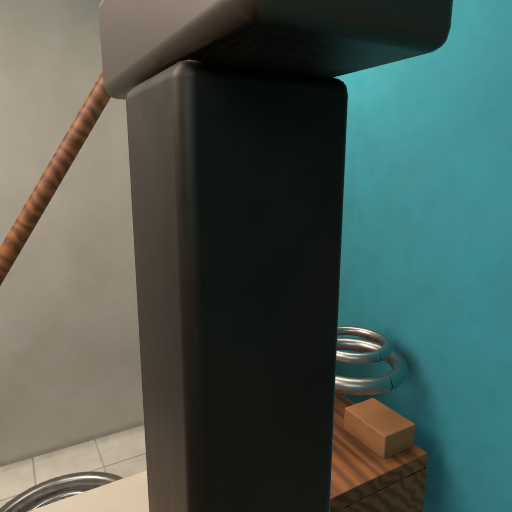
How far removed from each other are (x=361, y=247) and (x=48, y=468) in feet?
6.02

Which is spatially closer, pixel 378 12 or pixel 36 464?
pixel 378 12

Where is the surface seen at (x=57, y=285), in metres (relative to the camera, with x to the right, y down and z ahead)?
(-0.963, 0.143, 2.112)

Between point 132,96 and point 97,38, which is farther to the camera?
point 97,38

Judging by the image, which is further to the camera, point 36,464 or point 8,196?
point 36,464

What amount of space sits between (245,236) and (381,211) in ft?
4.57

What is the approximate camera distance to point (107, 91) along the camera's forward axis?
10.96 inches

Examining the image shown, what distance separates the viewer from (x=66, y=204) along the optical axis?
6.779ft

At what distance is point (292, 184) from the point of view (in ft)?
0.66

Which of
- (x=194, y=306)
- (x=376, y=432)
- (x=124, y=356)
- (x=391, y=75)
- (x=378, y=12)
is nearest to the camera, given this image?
(x=378, y=12)

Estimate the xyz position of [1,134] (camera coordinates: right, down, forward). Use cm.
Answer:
(-110.2, -52.6, 188.7)

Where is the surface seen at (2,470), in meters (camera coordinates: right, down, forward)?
(-1.228, 1.039, 2.110)

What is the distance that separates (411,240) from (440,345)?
1.116ft

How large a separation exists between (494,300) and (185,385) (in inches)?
47.22

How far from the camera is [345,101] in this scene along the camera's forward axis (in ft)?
0.69

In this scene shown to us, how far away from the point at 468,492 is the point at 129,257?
175.6cm

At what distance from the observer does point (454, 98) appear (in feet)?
4.03

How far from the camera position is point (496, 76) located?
44.05 inches

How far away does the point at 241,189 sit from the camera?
0.623 feet

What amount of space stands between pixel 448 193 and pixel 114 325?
5.716ft

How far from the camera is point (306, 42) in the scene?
15.1 cm

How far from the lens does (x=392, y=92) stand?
1.42 metres

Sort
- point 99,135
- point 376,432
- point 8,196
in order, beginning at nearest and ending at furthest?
point 376,432, point 8,196, point 99,135
